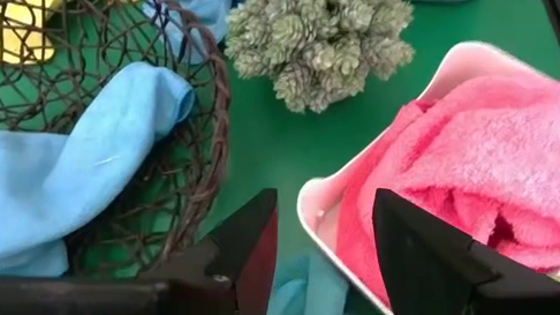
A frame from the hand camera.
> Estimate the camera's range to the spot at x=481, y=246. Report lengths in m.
approximately 0.070 meters
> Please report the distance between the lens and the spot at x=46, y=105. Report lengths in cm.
approximately 37.7 centimeters
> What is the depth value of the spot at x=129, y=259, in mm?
approximately 313 millimeters
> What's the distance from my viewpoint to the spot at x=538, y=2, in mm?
approximately 393 millimeters
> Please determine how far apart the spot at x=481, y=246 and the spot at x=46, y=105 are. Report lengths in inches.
approximately 16.5 inches
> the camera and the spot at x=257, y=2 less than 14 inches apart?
yep
